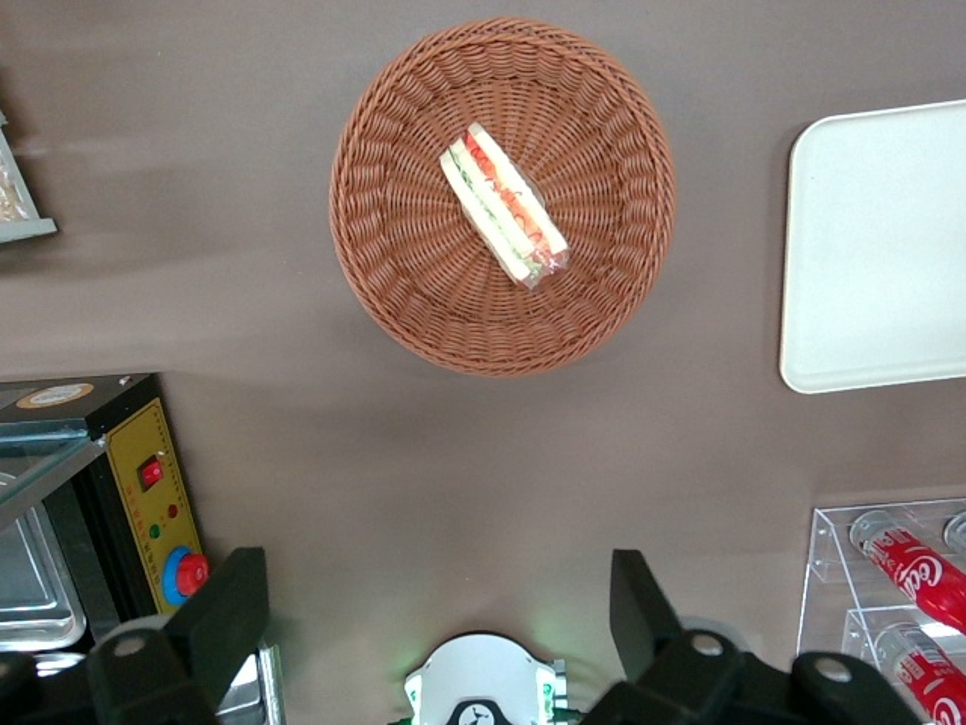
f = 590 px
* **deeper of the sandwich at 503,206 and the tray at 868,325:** the tray
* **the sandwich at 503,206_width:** 5 cm
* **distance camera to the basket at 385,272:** 54 cm
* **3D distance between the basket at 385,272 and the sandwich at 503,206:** 14 cm
